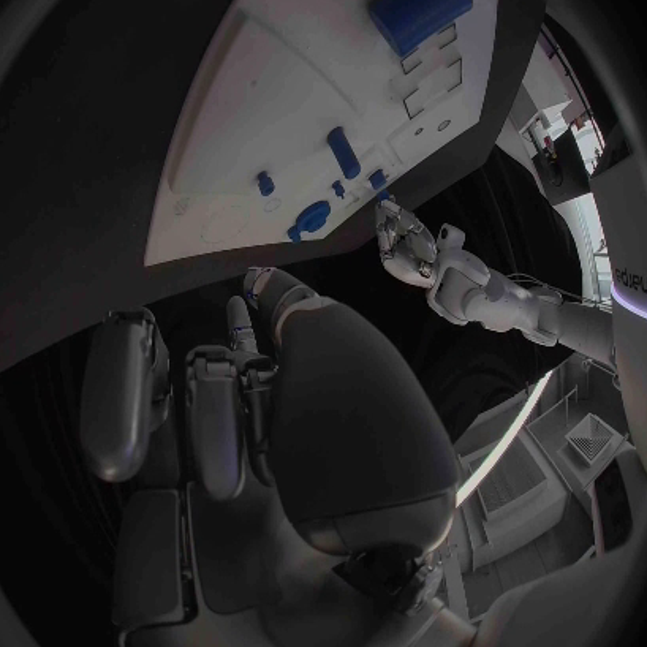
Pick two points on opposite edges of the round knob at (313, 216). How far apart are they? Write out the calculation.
Actual span ~ 7.7 cm
Edges: (291, 239), (328, 202)
Span in the image = sqrt((328 - 291)**2 + (239 - 202)**2) = 52 px
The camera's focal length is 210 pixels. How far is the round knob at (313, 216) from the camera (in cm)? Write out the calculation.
Distance from the camera = focal length * actual span / span in the image = 210 * 7.7 / 52 = 31.1 cm
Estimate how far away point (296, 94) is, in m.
0.104
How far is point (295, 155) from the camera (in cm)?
16.0
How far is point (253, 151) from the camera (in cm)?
13.3
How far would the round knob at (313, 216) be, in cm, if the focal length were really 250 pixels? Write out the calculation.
Distance from the camera = focal length * actual span / span in the image = 250 * 7.7 / 52 = 37.0 cm
